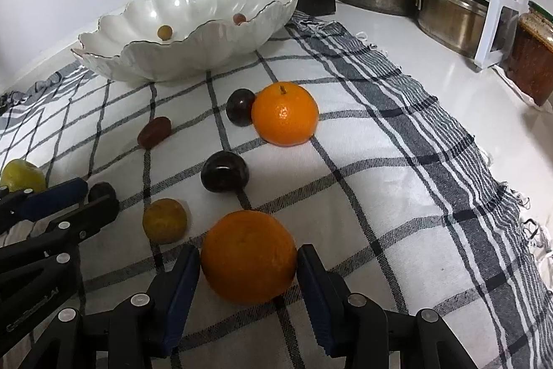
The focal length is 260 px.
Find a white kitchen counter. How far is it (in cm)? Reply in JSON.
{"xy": [391, 31], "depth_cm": 29.5}
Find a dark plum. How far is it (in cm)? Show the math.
Position in the image: (240, 106)
Edges: (237, 126), (242, 88)
Size in the image = √((242 − 237)² + (126 − 88)²) = 38 px
Real size ≈ 2.9 cm
Distance = focal length × real size / size in the image = 260 × 2.9 / 38 = 19.8 cm
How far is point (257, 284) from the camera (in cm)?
10.0
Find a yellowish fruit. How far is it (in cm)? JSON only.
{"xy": [164, 221], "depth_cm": 13.6}
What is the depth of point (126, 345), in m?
0.054
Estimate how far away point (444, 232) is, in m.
0.124
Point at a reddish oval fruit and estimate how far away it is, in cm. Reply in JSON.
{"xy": [155, 132], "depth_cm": 19.2}
